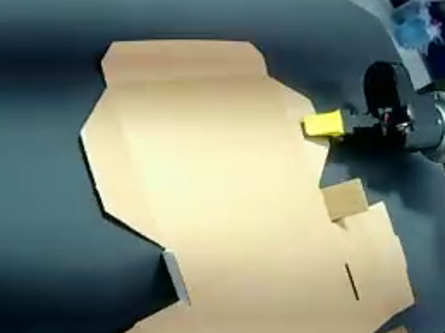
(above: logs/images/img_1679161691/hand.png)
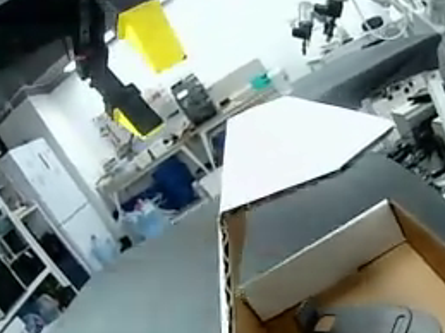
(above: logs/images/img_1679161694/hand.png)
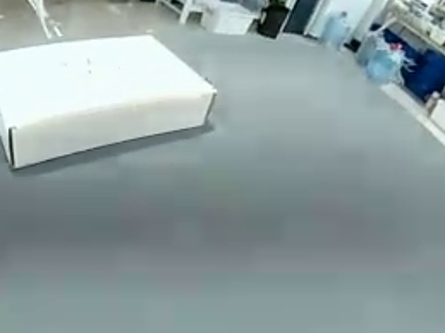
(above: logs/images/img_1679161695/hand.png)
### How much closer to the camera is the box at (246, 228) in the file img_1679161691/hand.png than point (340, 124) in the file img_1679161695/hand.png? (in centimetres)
19.1 cm.

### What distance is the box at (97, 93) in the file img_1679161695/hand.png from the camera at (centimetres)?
28.6 cm.

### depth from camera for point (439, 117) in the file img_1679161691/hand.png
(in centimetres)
39.6 cm.

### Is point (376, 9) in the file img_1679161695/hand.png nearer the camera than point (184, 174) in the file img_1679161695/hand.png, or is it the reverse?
Point (184, 174) in the file img_1679161695/hand.png.

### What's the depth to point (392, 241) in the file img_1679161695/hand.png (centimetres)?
33.4 cm.

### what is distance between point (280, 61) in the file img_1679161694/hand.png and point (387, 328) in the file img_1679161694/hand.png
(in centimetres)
489.3 cm.

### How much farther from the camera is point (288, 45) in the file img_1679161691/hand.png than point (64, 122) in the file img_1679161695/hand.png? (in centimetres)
19.8 cm.

